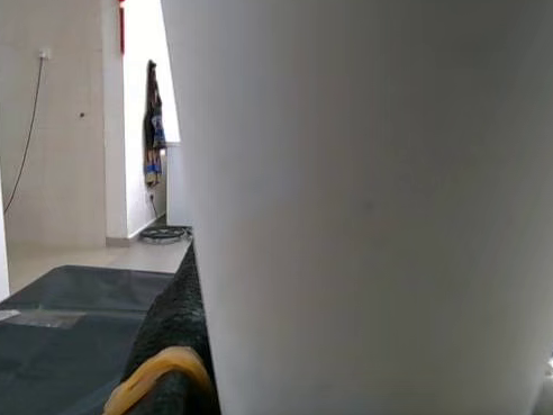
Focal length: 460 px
How far does the white table leg at x=381, y=178 lie from the point of view of this shot? (in centimeters) A rough figure will do. Write numbers in words.
=> five centimetres
What distance separates the spot at pixel x=75, y=324 from the camera? (in centimeters) A rough figure will do. Write numbers in words.
=> seventy-six centimetres
How far is the spot at pixel x=461, y=215 from me, looking through this camera? (in centimeters) A rough figure will do. Write numbers in words.
=> five centimetres
i need the depth for the spot at pixel x=451, y=301
(in centimeters) A rough figure will do. Write numbers in words.
=> five centimetres
Can you tell how far the spot at pixel x=458, y=413 is from the camera? (in centimeters) A rough figure will do. Write numbers in words.
=> six centimetres
how far is it the spot at pixel x=75, y=324 to the white table leg at x=381, y=178
(in centimeters) A rough figure will do. Write numbers in words.
=> eighty-one centimetres
Compute the depth of the spot at pixel x=208, y=41 in camera coordinates. (in centimeters) A rough figure will do. Write numbers in words.
=> five centimetres
